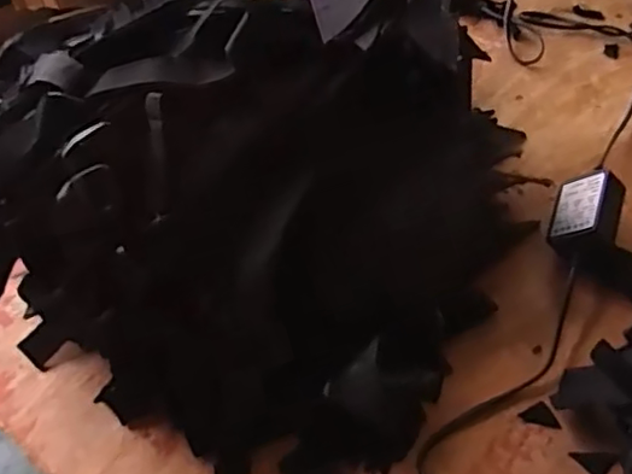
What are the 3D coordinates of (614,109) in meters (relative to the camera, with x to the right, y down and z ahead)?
(0.286, -0.123, 0.656)

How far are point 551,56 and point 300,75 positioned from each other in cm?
34.1

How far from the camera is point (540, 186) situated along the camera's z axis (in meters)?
0.605

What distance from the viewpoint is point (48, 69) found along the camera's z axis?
495 millimetres

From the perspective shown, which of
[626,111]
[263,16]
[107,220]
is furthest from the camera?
[626,111]

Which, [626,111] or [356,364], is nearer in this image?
[356,364]

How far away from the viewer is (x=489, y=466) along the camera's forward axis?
485 mm

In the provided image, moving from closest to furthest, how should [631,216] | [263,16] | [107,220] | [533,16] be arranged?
[107,220], [263,16], [631,216], [533,16]

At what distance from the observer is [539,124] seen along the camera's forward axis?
658 mm

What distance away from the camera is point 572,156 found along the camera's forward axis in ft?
2.068

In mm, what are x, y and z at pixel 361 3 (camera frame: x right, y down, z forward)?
(34, -176, 513)

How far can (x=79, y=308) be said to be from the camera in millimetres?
465

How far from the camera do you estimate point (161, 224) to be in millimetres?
450

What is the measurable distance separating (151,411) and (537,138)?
415mm

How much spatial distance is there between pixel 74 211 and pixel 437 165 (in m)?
0.248

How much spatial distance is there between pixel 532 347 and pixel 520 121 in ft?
0.771

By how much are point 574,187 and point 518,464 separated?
22.9cm

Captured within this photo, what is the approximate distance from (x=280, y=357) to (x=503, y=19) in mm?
464

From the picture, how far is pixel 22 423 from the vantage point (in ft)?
1.726

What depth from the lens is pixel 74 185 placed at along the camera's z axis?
45.0 centimetres

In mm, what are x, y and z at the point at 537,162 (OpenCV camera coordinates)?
(203, -69, 633)
